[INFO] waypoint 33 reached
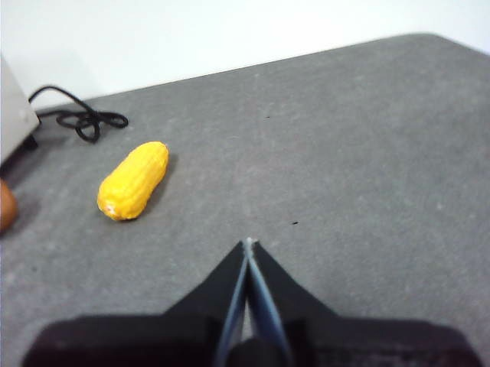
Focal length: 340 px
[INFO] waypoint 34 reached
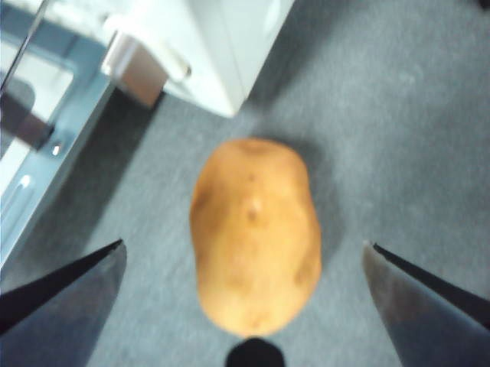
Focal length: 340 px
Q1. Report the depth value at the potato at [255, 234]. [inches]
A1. Roughly 6 in from the viewpoint.

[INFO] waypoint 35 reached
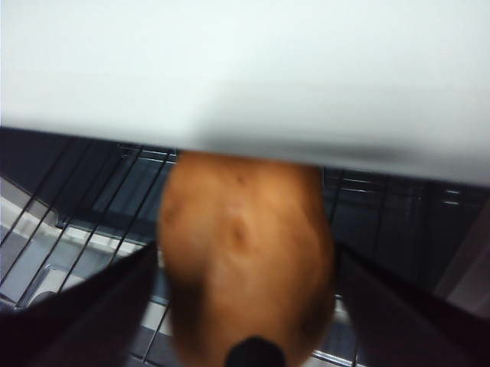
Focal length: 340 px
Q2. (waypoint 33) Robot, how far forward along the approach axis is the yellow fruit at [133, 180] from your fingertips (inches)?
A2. About 9 in along the axis.

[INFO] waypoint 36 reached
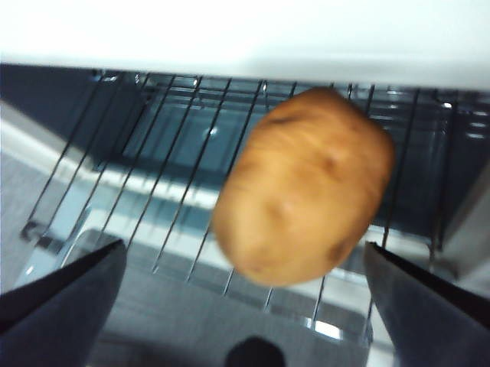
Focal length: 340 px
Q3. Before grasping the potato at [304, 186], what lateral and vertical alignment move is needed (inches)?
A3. Needs 1 in to the right and 1 in up to point at the potato at [304, 186].

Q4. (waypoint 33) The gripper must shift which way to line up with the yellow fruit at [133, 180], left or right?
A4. Easy: left.

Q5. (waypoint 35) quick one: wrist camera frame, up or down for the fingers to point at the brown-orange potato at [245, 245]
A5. Up, in its own frame.

